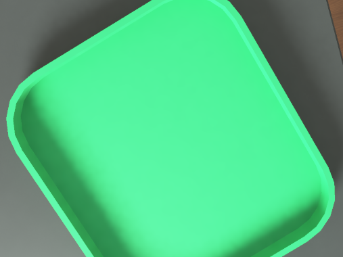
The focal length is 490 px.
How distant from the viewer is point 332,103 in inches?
15.95

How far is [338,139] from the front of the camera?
1.344ft

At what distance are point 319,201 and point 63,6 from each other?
0.26 meters

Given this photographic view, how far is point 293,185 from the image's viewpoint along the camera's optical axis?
0.41m

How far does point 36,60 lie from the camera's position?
1.314 feet

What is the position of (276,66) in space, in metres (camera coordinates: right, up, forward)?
(0.086, 0.051, 0.401)

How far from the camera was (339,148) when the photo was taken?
41.1cm

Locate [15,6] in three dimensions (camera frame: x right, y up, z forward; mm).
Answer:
(-123, 96, 395)

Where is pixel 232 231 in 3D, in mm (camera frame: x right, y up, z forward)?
(52, -87, 418)

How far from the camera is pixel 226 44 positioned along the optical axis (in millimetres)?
396

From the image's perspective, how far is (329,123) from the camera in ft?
1.34

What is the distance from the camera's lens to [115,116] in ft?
1.32

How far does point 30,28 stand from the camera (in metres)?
0.40
